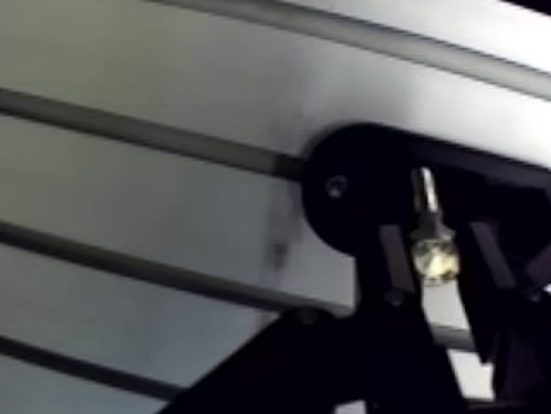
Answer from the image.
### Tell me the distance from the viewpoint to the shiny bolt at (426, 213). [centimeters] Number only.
18.8

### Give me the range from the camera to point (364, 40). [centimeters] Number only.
21.8

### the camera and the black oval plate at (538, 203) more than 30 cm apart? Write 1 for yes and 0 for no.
0

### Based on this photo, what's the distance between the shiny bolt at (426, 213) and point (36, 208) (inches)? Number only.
5.5

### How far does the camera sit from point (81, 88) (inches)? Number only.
8.8

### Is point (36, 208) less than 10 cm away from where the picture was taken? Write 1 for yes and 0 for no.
0

